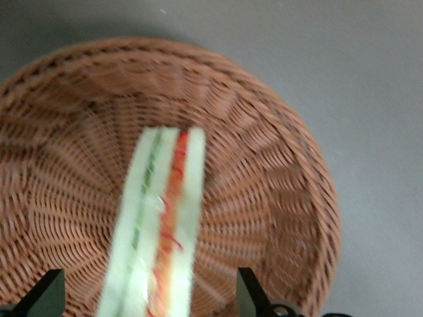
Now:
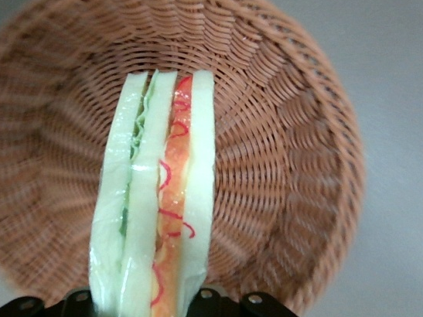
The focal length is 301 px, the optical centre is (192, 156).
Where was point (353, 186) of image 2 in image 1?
[329, 255]
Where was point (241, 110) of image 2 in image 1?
[232, 169]
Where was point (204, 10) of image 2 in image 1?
[209, 85]
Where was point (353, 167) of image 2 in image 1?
[330, 238]
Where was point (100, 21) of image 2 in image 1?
[108, 79]
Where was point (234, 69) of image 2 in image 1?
[230, 132]
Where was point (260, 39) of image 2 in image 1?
[258, 117]
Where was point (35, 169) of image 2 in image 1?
[25, 205]
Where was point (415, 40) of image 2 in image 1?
[389, 121]
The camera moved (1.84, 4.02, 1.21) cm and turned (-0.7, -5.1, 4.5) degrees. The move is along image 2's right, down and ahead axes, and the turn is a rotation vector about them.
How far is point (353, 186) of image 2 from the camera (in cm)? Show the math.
Match in image 1: (329, 255)
Lens distortion: small
With the camera's turn undone = (329, 255) rotated by (0.7, 5.1, -4.5) degrees = (370, 243)
Parallax in y = 243 - 186 = 57 px
Pixels from centre = 243 - 156 = 87 px
Depth = (focal length * move down - pixels from centre * move ahead) / parallax = (301 * 4.02 - 87 * 1.21) / 57 = (1210.02 - 105.27) / 57 = 1104.75 / 57 = 19.4 cm
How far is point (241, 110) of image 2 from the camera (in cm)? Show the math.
Match in image 1: (232, 169)
Lens distortion: small
With the camera's turn undone = (232, 169) rotated by (0.7, 5.1, -4.5) degrees = (260, 161)
Parallax in y = 161 - 110 = 51 px
Pixels from centre = 161 - 156 = 5 px
Depth = (focal length * move down - pixels from centre * move ahead) / parallax = (301 * 4.02 - 5 * 1.21) / 51 = (1210.02 - 6.05) / 51 = 1203.97 / 51 = 23.6 cm
